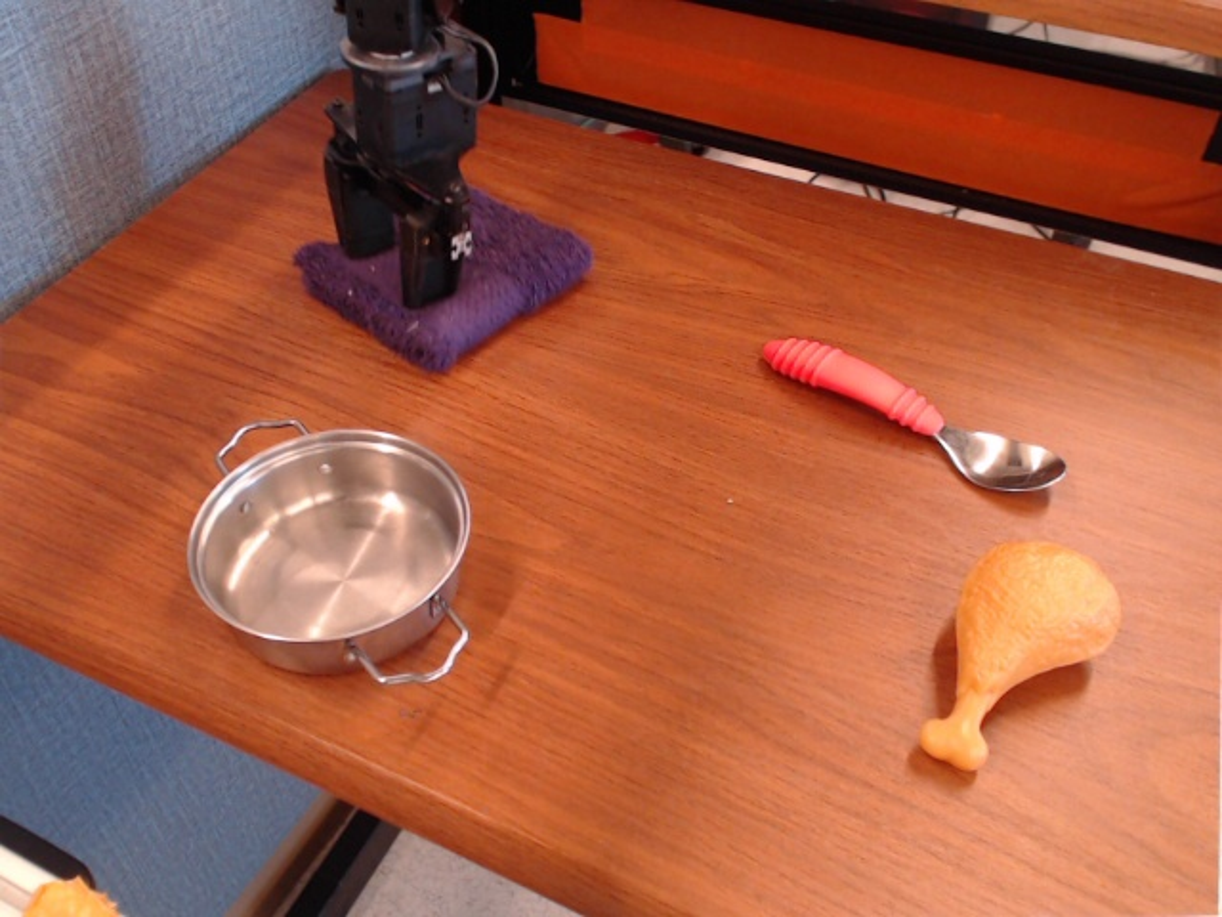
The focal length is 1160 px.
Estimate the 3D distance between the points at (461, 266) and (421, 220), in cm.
3.8
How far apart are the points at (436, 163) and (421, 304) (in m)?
0.063
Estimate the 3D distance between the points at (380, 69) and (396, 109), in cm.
1.9
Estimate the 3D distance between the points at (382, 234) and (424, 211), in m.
0.077
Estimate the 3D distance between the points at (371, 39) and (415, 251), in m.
0.087
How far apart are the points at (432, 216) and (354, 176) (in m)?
0.066
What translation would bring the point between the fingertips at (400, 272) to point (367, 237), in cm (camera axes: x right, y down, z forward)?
-1.7, -1.8, 0.9
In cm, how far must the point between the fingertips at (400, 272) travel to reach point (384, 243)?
2.7
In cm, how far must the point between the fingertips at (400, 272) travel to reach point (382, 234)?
2.8
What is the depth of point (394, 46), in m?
0.470
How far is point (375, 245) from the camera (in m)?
0.562
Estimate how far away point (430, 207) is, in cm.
49.3
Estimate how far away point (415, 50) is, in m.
0.471
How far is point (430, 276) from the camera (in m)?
0.520
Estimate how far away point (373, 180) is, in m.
0.524
